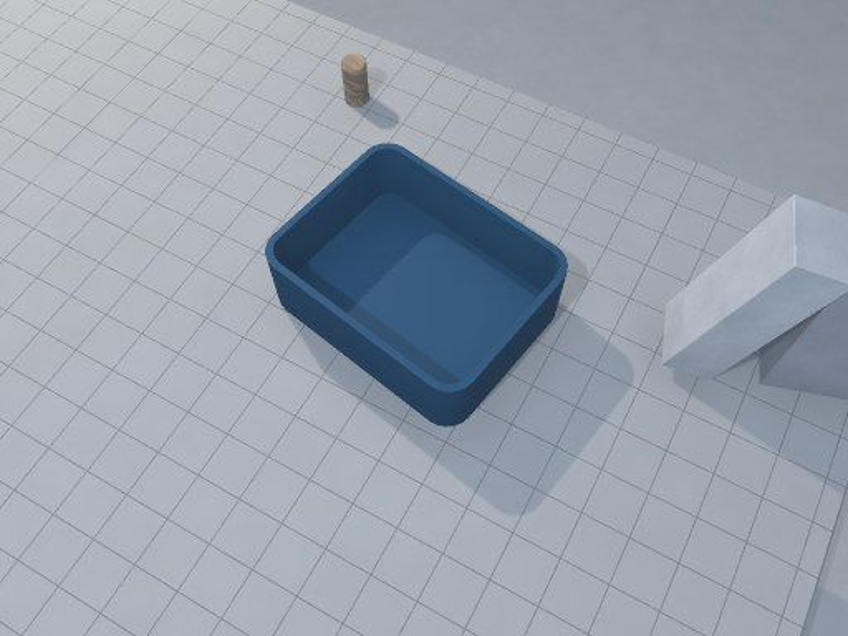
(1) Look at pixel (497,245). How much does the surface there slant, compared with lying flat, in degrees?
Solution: 90
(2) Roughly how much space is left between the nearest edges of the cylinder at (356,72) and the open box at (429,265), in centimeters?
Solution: 9.9
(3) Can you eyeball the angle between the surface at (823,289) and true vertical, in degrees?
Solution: 0
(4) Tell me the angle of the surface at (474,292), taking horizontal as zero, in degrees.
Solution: 0
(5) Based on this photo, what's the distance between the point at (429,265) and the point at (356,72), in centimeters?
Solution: 18.7
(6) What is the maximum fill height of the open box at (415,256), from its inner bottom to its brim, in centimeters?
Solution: 5.6
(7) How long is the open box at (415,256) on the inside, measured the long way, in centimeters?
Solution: 17.4
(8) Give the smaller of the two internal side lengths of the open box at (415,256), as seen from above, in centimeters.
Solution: 13.3
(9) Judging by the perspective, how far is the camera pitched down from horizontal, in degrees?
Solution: 61
